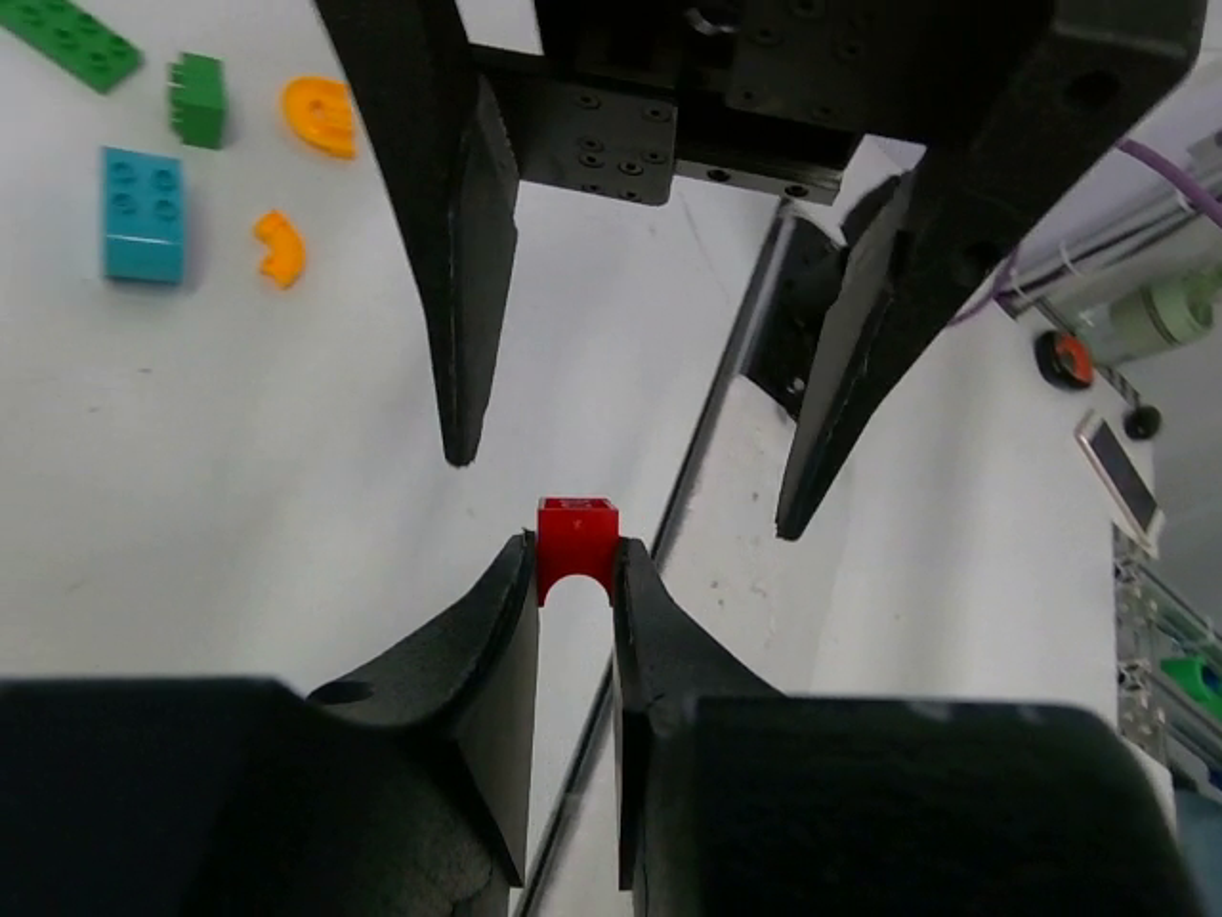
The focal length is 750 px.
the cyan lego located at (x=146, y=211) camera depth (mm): 328
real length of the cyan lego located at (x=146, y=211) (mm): 58
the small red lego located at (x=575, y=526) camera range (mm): 141
